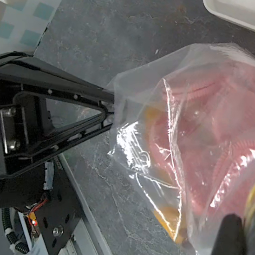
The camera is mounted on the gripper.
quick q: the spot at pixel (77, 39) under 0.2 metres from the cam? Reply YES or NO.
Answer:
NO.
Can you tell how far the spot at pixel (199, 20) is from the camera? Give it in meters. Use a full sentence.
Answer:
The distance between the lens and the spot at pixel (199, 20) is 0.343 metres.
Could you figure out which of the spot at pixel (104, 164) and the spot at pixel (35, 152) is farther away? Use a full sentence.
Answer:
Between the spot at pixel (104, 164) and the spot at pixel (35, 152), the object deeper in the scene is the spot at pixel (104, 164).
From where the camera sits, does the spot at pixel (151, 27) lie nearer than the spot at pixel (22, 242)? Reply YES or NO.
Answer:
YES.
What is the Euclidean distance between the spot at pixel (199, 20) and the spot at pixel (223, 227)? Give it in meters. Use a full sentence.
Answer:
Going straight from the spot at pixel (199, 20) to the spot at pixel (223, 227) covers 0.294 metres.
